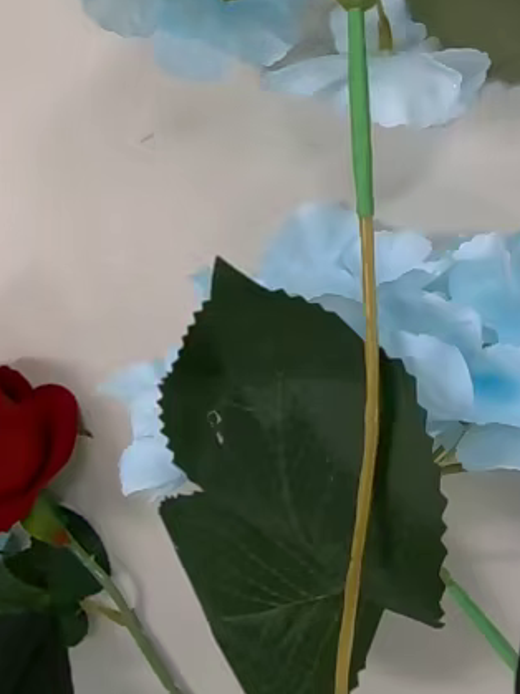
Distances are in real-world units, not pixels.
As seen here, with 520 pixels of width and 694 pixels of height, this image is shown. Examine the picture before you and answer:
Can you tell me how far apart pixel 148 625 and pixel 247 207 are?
0.702 feet

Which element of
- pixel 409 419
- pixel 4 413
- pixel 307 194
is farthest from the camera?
pixel 4 413

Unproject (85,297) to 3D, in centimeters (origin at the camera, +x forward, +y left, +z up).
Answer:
(28.2, 7.5, 2.2)

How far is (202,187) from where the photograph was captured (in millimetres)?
237

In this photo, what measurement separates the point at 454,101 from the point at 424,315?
0.057m

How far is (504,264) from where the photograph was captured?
0.166 m

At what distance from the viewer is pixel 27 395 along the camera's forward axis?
11.92 inches

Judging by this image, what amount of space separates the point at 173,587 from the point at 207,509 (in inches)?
4.54

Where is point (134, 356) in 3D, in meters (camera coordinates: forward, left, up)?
(0.278, 0.053, -0.004)

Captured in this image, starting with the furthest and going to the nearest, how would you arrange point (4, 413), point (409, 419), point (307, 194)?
point (4, 413) → point (307, 194) → point (409, 419)

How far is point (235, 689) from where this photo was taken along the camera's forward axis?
1.016ft

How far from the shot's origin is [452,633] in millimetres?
243

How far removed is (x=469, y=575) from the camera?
232mm

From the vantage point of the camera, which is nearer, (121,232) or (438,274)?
(438,274)

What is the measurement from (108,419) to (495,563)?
0.171 metres

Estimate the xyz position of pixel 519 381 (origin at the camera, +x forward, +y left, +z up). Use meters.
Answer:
(0.162, -0.065, -0.009)

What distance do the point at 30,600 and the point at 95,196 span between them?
7.44 inches

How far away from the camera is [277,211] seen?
225mm

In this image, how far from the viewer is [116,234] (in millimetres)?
263

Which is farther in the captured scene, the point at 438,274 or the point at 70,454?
the point at 70,454

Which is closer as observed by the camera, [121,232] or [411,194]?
[411,194]

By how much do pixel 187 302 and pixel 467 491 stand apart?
0.124 meters

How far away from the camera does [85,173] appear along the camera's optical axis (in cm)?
26.2
